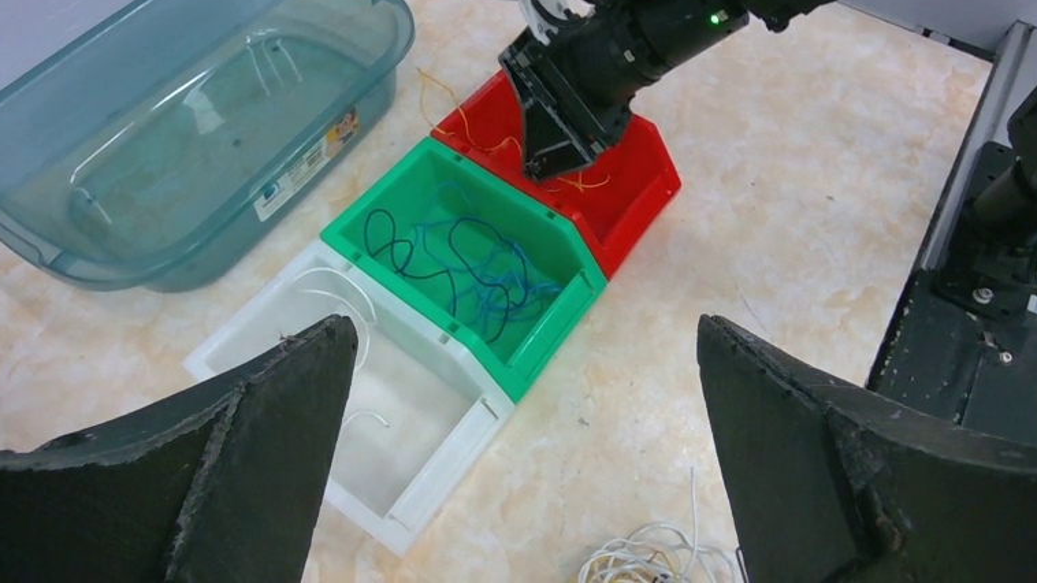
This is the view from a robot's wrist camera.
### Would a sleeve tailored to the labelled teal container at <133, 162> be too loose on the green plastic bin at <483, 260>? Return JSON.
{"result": "yes"}

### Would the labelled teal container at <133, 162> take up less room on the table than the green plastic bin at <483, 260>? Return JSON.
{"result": "no"}

